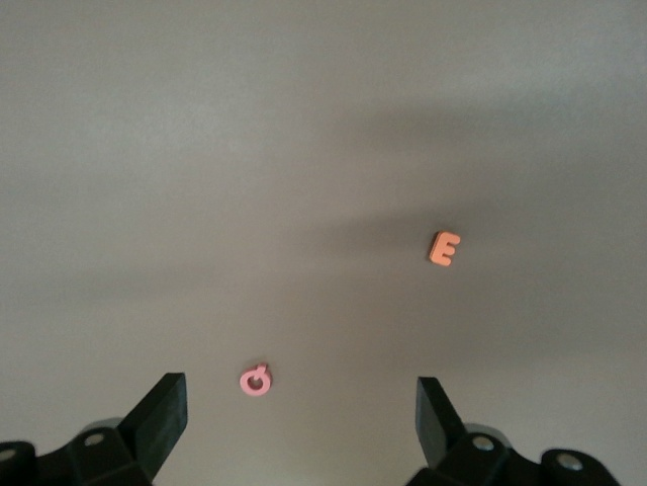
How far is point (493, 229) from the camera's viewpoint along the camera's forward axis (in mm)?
386

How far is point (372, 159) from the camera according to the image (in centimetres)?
36.5

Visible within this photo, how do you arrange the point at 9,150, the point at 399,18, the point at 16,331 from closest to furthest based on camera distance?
the point at 399,18 < the point at 9,150 < the point at 16,331

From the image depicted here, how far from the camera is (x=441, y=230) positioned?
1.265 ft

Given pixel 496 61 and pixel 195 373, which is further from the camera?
pixel 195 373

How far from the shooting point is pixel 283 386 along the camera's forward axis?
0.437 meters

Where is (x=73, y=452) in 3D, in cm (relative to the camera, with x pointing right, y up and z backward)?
(-6.5, -5.3, -10.0)

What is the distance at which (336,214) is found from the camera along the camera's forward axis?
14.96 inches

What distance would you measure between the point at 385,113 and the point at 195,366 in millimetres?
328

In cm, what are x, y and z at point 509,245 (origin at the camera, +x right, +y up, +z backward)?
(18.3, 0.2, -39.1)

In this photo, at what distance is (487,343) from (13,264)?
1.640 feet

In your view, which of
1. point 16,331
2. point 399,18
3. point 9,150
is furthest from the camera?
point 16,331

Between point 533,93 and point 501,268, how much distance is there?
16.7cm

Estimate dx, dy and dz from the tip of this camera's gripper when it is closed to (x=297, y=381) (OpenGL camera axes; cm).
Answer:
(-2.2, -8.7, -27.1)

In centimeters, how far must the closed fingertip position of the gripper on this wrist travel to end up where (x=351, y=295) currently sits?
24.4

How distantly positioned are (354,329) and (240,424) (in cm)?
17.9

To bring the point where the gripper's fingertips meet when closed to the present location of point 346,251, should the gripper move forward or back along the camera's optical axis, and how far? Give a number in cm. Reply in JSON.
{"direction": "forward", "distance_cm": 22.7}

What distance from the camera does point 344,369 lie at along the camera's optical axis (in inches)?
16.98

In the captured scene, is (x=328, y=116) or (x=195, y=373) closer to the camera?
(x=328, y=116)

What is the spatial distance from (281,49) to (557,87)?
0.248 m

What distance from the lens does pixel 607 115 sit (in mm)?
356

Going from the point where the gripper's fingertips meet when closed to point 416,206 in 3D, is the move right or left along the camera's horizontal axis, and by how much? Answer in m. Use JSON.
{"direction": "right", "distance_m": 0.096}

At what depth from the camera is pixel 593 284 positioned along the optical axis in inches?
15.91

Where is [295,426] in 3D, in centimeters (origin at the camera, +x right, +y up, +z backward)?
(-3.6, -20.9, -45.4)

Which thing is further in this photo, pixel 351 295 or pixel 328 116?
pixel 351 295

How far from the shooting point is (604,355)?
0.430 m

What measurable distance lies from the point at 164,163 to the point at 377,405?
1.124ft
